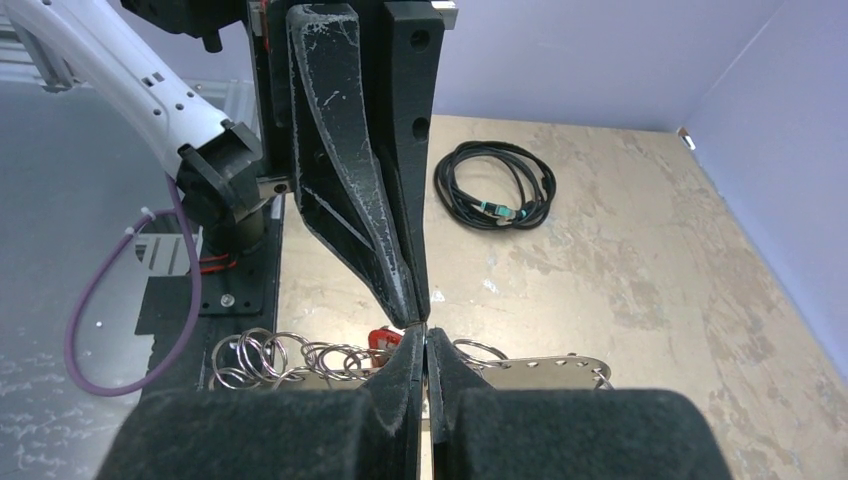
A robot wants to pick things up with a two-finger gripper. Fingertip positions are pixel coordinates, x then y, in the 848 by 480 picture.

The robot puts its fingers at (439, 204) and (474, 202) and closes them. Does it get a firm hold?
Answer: Yes

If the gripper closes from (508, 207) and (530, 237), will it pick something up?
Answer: Yes

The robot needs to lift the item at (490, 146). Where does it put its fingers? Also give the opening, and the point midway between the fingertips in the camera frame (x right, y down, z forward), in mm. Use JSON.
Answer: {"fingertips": [[516, 186], [562, 205]], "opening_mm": 74, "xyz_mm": [159, -74, 643]}

